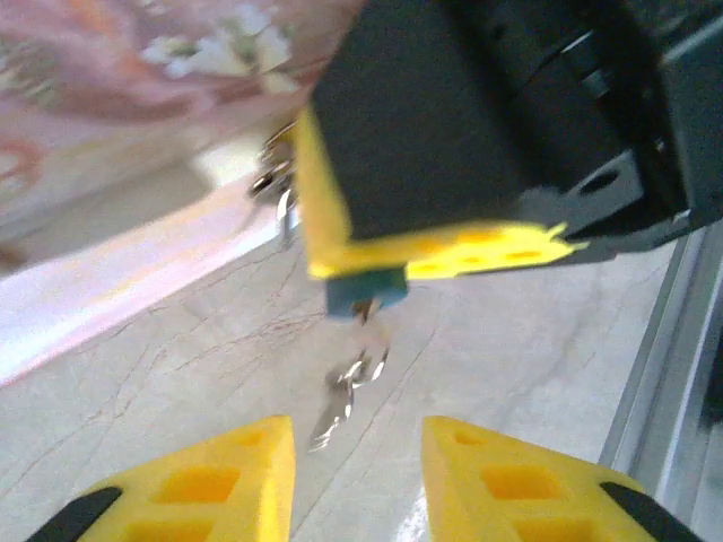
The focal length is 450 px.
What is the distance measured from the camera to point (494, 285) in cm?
21.3

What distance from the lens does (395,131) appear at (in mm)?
77

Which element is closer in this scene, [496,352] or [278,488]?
[278,488]

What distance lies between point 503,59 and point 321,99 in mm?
36

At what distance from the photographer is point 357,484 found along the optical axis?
0.164 metres

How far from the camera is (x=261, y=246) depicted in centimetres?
18.8

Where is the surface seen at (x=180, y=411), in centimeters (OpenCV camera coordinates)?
(-6.2, 4.9, 15.6)

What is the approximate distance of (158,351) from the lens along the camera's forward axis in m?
0.162

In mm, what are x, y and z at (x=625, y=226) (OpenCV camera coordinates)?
(51, -9, 83)

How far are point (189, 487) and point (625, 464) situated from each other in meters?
0.202

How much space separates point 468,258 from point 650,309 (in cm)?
19.2

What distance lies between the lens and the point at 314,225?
92 mm

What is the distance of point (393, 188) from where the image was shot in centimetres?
7.6

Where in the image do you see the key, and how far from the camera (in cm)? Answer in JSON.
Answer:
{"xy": [336, 412], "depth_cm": 17.1}

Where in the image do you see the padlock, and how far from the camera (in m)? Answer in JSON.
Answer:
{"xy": [367, 291], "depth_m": 0.105}

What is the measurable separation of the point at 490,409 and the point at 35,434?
16.9 cm

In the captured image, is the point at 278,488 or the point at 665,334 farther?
the point at 665,334

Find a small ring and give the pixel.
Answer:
(362, 366)

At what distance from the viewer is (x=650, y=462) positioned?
0.202m

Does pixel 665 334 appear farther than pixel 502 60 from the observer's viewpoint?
Yes
